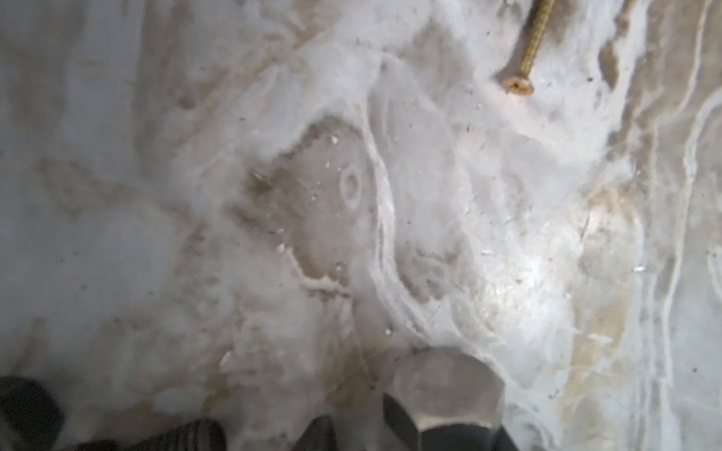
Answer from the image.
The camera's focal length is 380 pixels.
<question>Now determine: the silver screw at (445,412) or pixel (281,314), which is farther from the camera?</question>
<answer>pixel (281,314)</answer>
<question>Is the gap between the camera and pixel (83,320) smaller than 9 inches?</question>
<answer>yes</answer>
<question>Give me the depth of pixel (655,194).</question>
<answer>3.4 inches</answer>
<question>Would you say pixel (162,21) lies more than 8 inches from where the camera is?</question>
<answer>no</answer>
<question>Tell me if pixel (679,136) is nearer to the camera than 5 inches.</question>
<answer>yes</answer>
<question>How far back from the lens is pixel (549,172)?</question>
<answer>3.5 inches</answer>
